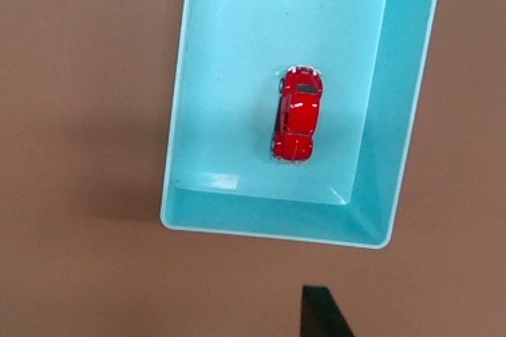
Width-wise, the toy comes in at five centimetres.
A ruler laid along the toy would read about eleven centimetres.
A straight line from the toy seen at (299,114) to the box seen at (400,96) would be eleven centimetres long.
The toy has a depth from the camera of fifty-seven centimetres.
